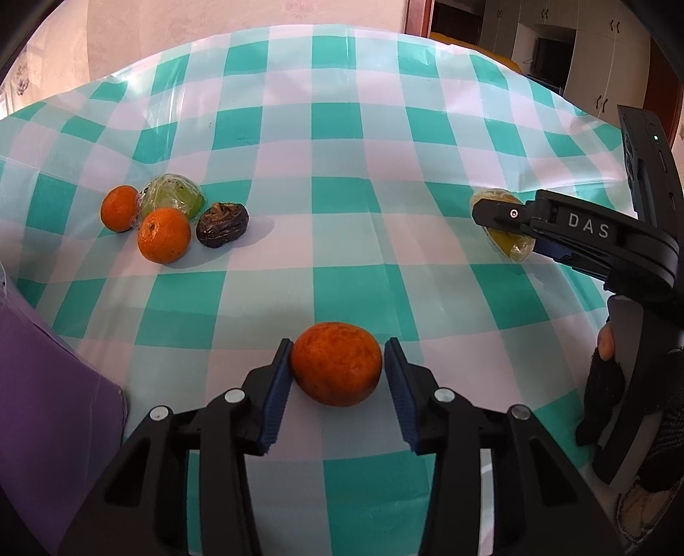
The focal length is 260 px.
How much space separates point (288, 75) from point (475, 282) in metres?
0.314

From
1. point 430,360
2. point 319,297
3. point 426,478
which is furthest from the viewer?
point 319,297

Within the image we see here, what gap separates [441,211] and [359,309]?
133 millimetres

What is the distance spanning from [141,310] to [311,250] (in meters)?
0.127

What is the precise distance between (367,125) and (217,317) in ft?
0.831

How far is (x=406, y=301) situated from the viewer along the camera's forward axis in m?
0.157

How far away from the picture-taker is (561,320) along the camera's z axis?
0.152 metres

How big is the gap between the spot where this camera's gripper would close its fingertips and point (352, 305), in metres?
0.032

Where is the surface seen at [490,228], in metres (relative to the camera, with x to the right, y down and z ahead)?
(0.101, -0.036, 0.155)

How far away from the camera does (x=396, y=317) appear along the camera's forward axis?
0.488ft

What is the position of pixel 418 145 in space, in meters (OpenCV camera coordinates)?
(0.087, -0.155, 0.262)

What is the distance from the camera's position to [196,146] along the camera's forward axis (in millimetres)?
245

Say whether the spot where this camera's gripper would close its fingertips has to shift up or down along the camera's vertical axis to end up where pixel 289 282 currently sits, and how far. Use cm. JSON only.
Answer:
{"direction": "up", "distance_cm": 3.4}

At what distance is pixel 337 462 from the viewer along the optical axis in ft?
0.322

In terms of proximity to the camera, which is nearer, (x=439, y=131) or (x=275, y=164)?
(x=275, y=164)

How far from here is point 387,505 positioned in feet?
0.278

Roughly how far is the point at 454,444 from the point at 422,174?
25.9 centimetres

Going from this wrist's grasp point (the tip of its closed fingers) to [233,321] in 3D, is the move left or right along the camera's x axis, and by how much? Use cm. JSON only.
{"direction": "left", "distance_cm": 6.1}

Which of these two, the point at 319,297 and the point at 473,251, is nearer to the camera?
the point at 319,297

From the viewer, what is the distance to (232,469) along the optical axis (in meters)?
0.047

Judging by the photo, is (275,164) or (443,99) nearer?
(275,164)

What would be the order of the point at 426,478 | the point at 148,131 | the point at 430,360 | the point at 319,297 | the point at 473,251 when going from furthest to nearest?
the point at 148,131
the point at 473,251
the point at 319,297
the point at 430,360
the point at 426,478

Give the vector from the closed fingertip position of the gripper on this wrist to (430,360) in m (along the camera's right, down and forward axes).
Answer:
(0.048, 0.008, 0.002)

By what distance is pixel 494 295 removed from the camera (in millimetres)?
164

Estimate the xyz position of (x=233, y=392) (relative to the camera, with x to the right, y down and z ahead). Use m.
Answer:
(-0.035, 0.036, 0.076)

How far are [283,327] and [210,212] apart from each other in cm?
10.3

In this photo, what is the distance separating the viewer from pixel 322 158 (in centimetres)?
25.1
